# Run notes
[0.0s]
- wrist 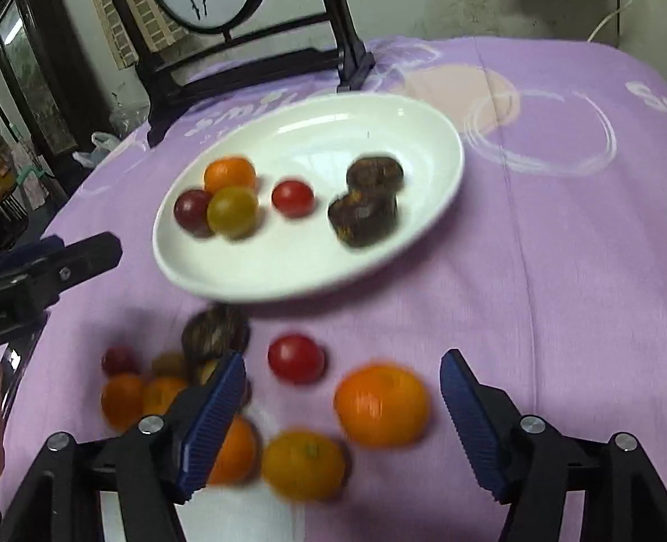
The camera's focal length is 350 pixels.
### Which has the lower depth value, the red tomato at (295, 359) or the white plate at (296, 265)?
red tomato

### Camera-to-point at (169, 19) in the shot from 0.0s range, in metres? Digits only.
0.836

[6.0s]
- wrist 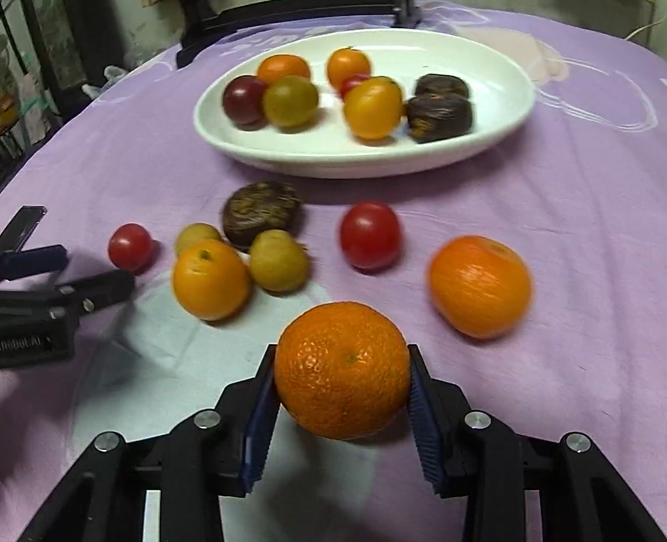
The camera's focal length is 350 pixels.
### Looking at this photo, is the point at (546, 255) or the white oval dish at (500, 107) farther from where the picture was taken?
white oval dish at (500, 107)

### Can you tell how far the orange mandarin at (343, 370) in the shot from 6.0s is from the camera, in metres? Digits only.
0.094

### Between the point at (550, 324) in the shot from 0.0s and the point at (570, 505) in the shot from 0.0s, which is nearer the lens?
point at (570, 505) in the shot from 0.0s

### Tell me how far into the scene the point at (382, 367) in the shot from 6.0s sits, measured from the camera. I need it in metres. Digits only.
0.096

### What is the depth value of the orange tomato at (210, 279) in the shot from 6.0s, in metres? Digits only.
0.134

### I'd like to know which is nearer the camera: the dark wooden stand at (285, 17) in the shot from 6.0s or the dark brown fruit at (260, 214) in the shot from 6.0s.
dark brown fruit

